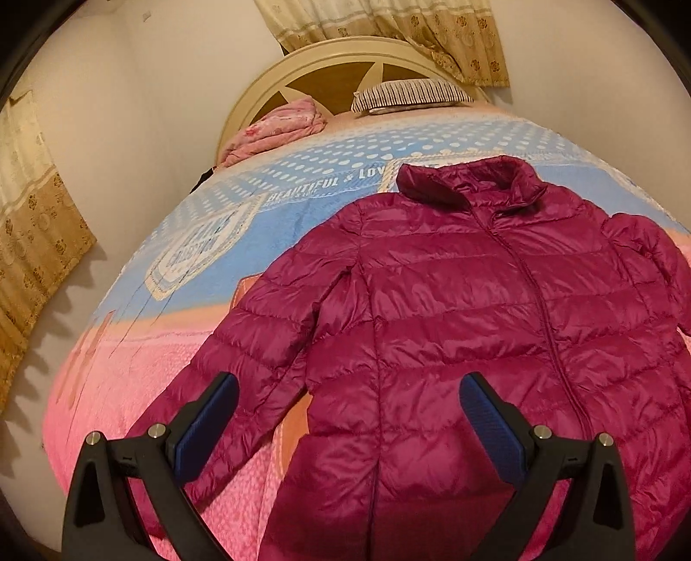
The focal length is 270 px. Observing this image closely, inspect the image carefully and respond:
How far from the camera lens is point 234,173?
0.984 meters

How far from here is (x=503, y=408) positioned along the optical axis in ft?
0.249

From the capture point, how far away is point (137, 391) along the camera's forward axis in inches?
10.51

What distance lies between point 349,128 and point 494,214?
95.8 cm

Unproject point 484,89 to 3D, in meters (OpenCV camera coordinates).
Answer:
(0.906, -1.384, 1.186)

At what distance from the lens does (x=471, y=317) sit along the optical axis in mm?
198

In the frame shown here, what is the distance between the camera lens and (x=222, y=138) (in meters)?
1.500

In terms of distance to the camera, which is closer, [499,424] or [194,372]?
[499,424]

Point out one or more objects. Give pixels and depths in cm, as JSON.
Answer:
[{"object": "magenta quilted puffer coat", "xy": [454, 324], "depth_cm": 19.9}]

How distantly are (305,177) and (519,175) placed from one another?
507 mm

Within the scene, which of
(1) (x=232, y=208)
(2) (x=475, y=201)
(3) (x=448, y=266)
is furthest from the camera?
(1) (x=232, y=208)

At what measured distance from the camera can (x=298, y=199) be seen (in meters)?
0.520

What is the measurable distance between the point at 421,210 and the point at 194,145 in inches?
80.83

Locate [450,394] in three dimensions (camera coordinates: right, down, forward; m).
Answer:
(0.069, 0.066, 0.162)

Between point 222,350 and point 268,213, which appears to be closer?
point 222,350

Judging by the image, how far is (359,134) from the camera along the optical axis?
853 millimetres

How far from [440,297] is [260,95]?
181.9 centimetres

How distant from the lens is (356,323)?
0.752 feet
